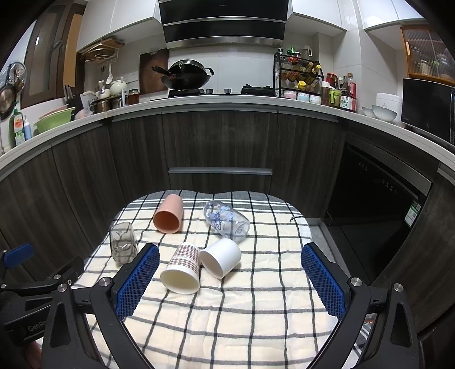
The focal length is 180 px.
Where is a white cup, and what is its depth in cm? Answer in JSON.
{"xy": [220, 257], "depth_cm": 31.0}
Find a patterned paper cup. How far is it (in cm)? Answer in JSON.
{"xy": [181, 274], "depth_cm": 27.2}
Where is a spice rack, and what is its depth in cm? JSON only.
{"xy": [280, 59], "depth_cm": 94.8}
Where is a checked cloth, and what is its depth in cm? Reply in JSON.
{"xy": [264, 315], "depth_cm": 25.7}
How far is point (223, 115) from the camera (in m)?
0.811
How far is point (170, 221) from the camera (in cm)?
46.3
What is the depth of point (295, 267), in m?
0.349
